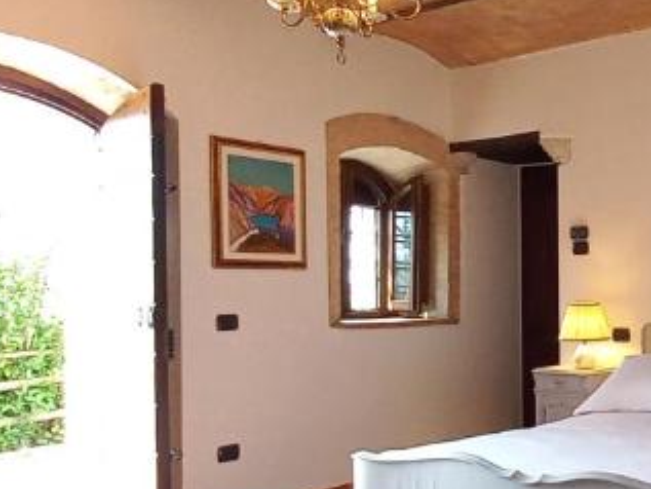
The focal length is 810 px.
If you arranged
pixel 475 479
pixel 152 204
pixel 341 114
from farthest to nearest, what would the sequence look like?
pixel 341 114, pixel 152 204, pixel 475 479

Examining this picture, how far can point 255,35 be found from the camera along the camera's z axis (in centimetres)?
493

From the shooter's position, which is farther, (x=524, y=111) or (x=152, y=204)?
(x=524, y=111)

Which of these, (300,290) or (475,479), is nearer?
(475,479)

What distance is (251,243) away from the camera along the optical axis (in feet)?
15.8

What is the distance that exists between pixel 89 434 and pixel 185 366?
1.14 meters

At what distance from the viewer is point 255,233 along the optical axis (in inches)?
190

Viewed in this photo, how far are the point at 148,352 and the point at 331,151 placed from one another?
1585 millimetres

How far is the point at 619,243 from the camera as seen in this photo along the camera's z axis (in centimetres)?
467

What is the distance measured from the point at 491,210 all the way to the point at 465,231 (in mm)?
389

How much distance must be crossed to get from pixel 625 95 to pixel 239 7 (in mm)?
2216

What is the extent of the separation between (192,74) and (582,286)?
2.47 m

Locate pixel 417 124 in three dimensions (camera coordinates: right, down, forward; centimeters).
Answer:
(65, -81, 559)

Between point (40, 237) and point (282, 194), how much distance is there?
3311 millimetres

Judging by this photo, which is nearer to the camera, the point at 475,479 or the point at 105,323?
the point at 475,479

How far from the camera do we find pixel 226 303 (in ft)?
15.5

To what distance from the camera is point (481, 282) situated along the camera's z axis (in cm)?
597

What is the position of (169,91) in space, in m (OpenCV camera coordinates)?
(-0.70, -0.77, 4.64)

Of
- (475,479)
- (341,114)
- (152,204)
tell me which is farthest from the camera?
(341,114)

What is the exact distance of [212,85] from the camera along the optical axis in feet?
15.7

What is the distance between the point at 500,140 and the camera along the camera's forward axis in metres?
5.46

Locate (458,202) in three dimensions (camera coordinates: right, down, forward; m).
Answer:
(0.95, -0.30, 5.76)

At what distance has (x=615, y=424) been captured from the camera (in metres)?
3.45
